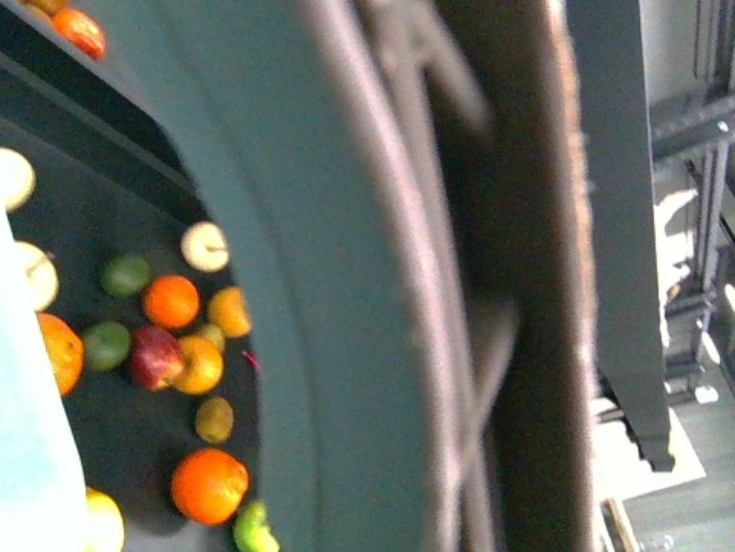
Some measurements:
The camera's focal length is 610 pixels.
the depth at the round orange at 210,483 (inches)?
Close to 29.6 inches.
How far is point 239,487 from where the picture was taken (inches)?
Around 30.5 inches.
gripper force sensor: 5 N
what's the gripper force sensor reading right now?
the gripper force sensor reads 5 N.
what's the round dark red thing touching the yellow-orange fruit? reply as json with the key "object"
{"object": "apple"}
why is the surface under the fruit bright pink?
it's not pink, it's dark grey or black
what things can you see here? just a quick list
assorted fruit, a dark surface, a big blurry curved object
